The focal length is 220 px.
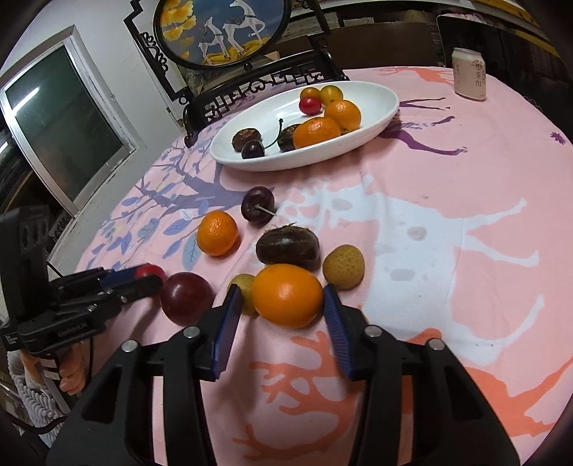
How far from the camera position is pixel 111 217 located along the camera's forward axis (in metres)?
0.379

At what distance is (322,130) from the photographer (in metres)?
0.178

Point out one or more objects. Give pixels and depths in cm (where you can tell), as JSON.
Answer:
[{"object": "drink can", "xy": [469, 74]}, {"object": "round painted screen", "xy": [218, 29]}, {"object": "orange", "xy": [287, 294], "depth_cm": 10.6}, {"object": "brown fruit", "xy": [287, 247], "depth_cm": 12.4}]

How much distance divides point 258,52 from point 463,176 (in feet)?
1.520

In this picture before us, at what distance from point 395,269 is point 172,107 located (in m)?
1.573

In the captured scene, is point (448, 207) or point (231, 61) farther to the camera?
point (231, 61)

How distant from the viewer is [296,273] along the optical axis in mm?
113

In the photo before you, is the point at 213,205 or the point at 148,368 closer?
the point at 148,368

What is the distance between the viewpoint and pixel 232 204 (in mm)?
226

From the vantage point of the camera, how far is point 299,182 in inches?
8.11

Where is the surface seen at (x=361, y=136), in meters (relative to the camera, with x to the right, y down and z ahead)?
(0.068, -0.085, 0.171)

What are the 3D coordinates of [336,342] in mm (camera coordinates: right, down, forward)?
(24, 49, 90)

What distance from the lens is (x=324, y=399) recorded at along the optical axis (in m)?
0.089

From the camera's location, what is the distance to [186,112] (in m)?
0.431

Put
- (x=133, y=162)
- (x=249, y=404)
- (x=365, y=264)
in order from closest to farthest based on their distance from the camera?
(x=249, y=404), (x=365, y=264), (x=133, y=162)

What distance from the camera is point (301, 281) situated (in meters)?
0.110

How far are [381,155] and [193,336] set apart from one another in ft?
0.696

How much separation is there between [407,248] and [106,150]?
1510 millimetres
